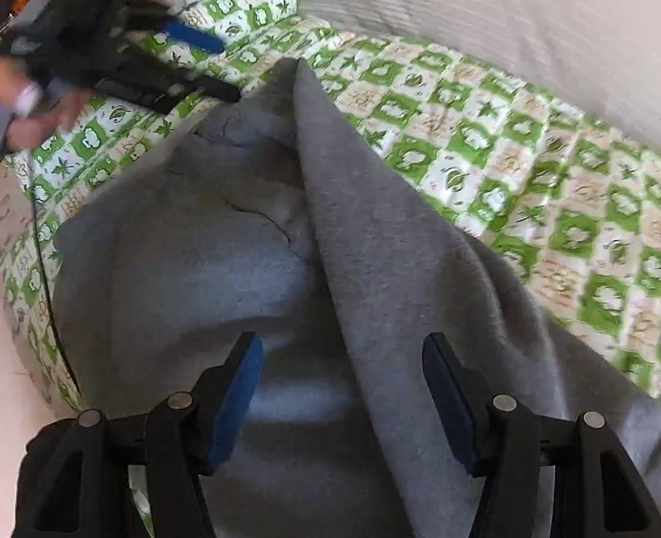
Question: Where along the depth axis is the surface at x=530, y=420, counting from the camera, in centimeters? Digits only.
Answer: 6.3

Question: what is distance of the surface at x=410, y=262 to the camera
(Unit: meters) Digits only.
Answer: 0.160

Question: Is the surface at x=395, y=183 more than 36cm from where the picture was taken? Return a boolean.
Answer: false

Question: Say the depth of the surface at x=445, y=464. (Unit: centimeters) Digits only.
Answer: 11.8

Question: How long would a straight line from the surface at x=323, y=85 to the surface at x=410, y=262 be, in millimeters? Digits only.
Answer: 234

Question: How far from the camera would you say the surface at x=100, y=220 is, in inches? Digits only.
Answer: 9.3

